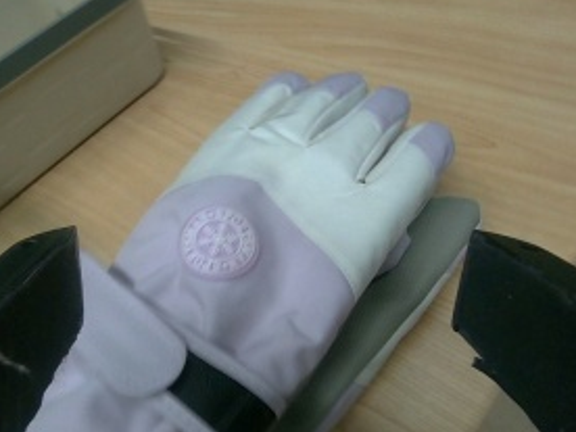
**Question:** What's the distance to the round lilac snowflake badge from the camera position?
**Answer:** 16.3 cm.

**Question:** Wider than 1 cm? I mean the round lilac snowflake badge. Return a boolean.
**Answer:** True

